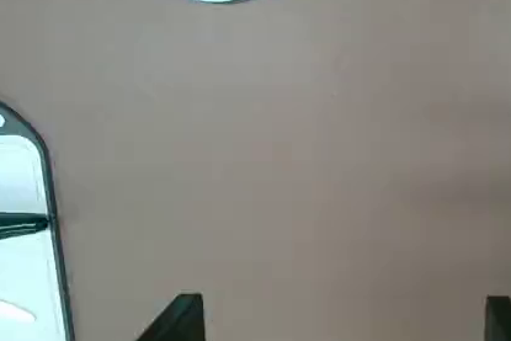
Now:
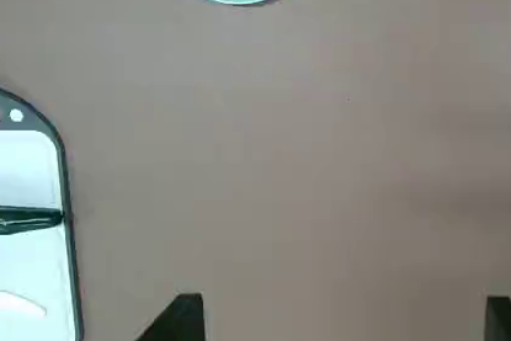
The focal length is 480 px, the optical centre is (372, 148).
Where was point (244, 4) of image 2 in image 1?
[224, 1]
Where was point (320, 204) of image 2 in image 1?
[308, 203]
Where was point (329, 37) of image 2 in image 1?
[311, 33]
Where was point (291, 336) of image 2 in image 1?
[282, 336]
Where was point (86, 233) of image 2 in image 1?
[74, 238]
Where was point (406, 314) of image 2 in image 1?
[398, 312]
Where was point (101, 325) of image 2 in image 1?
[91, 330]
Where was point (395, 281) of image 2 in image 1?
[386, 278]
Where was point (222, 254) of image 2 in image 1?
[210, 255]
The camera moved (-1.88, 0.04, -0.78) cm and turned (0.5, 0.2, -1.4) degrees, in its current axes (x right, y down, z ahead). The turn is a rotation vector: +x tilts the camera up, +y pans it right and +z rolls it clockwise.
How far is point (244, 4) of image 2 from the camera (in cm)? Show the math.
Same point in image 1: (224, 1)
Lens distortion: small
Without the rotation = (224, 1) rotated by (-0.5, -0.2, 1.4) degrees = (226, 2)
Parallax in x = 226 - 244 = -18 px
Pixels from centre = 226 - 372 = -146 px
Depth = (focal length * move right - pixels from centre * move ahead) / parallax = (480 * (-1.88) - (-146) * (-0.78)) / (-18) = (-902.4 - 113.88) / (-18) = -1016.28 / (-18) = 56.5 cm
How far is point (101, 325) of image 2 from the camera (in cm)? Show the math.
Same point in image 1: (91, 330)
Lens distortion: small
Without the rotation = (91, 330) rotated by (-0.5, -0.2, 1.4) degrees = (83, 328)
Parallax in x = 83 - 101 = -18 px
Pixels from centre = 83 - 372 = -289 px
Depth = (focal length * move right - pixels from centre * move ahead) / parallax = (480 * (-1.88) - (-289) * (-0.78)) / (-18) = (-902.4 - 225.42) / (-18) = -1127.82 / (-18) = 62.7 cm
